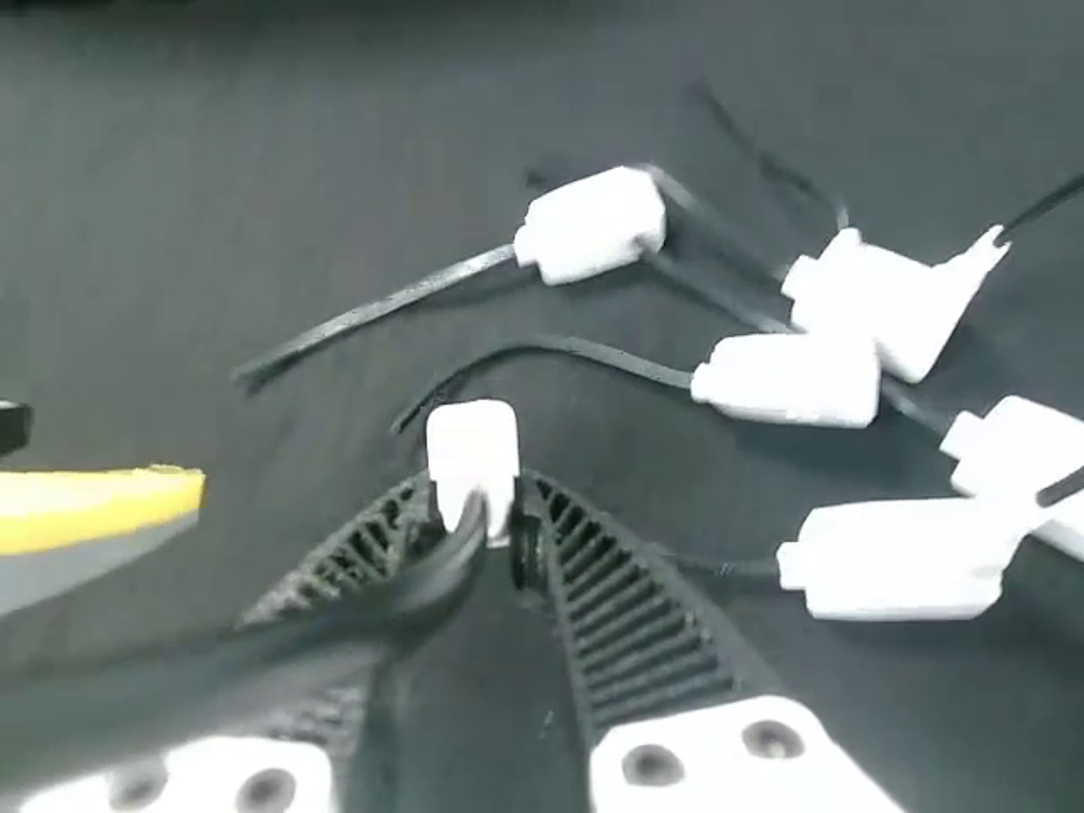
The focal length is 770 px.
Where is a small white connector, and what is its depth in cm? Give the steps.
Pixel: (818, 380)
Edge pixels: (697, 370), (878, 381)
Size in pixels = sqrt((878 - 697)^2 + (381 - 370)^2) = 181 px
Physical size ≈ 5.8 cm
Distance = focal length * physical size / size in pixels = 770 * 5.8 / 181 = 24.7 cm
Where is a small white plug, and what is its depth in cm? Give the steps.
Pixel: (588, 227)
Edge pixels: (514, 252), (663, 200)
Size in pixels = sqrt((663 - 514)^2 + (252 - 200)^2) = 158 px
Physical size ≈ 6.1 cm
Distance = focal length * physical size / size in pixels = 770 * 6.1 / 158 = 29.7 cm
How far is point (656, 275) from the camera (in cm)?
30.2
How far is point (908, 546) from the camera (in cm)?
21.5
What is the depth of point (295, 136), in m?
0.38
